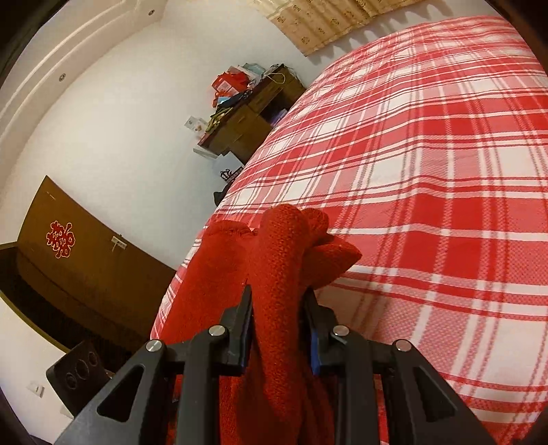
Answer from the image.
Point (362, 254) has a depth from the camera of 18.1 cm.
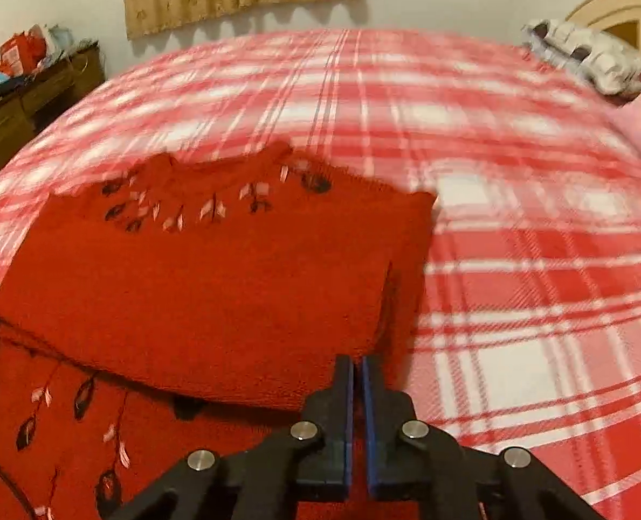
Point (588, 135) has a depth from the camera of 34.4 cm.
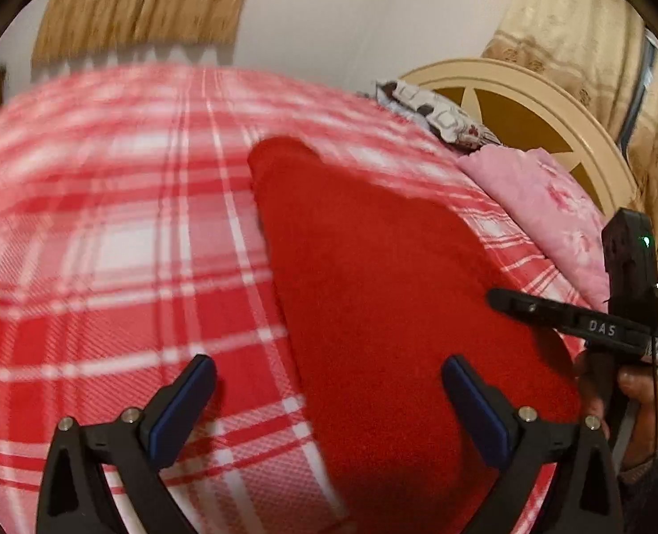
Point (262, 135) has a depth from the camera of 32.7 cm.
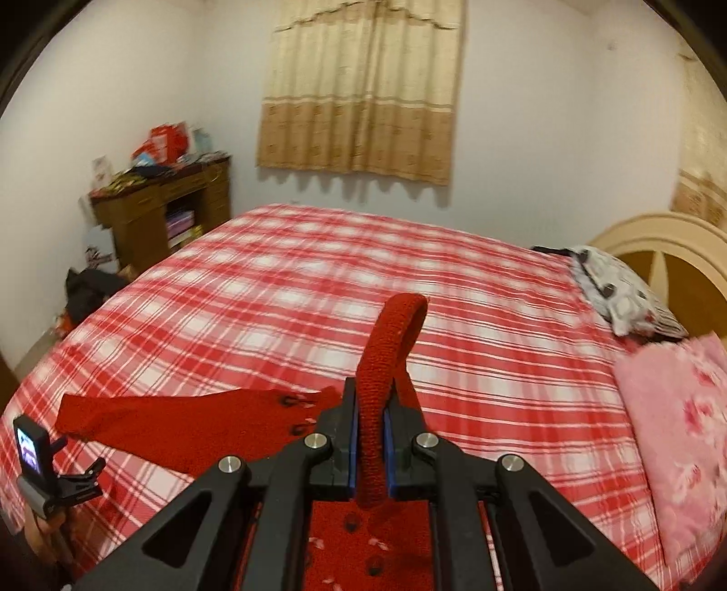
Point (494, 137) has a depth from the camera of 151.3 cm.
